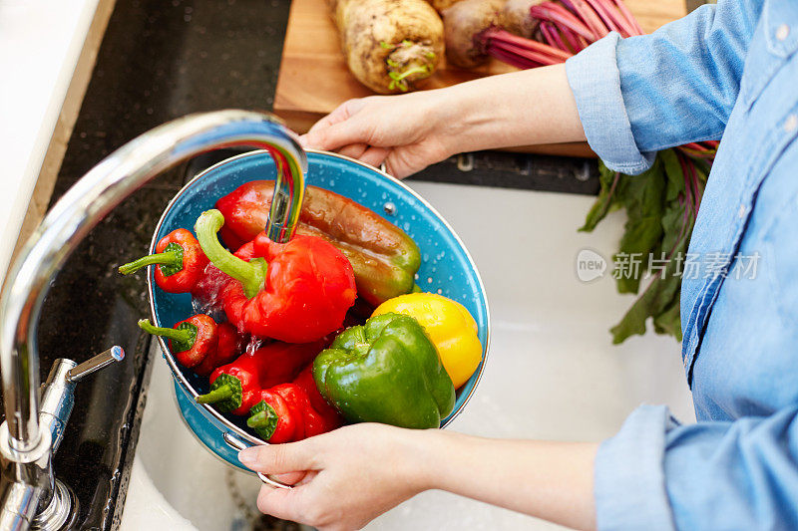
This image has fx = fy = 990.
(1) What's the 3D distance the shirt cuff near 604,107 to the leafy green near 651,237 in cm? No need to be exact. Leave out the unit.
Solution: 22
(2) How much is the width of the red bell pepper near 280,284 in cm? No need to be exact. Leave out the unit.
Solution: 7
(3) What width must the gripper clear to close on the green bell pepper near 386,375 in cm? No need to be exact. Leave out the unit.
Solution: 9
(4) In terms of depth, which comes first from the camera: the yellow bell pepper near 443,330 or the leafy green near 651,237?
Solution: yellow bell pepper
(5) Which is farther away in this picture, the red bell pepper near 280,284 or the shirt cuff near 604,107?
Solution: shirt cuff
